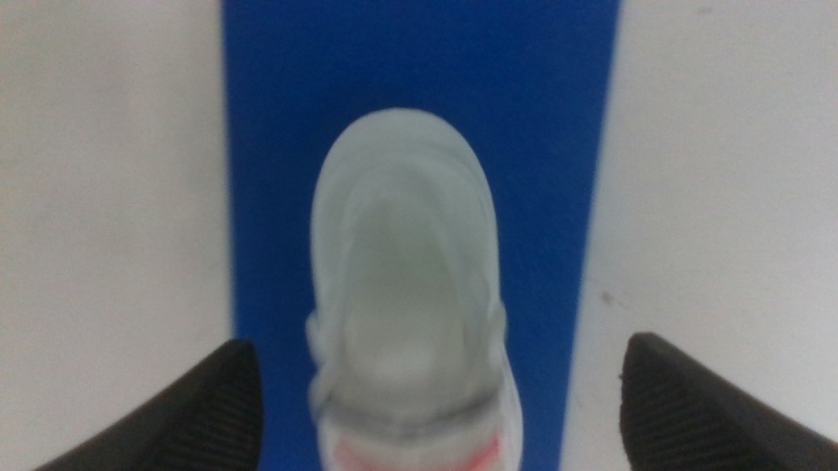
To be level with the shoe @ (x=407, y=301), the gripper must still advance 41 millimetres.
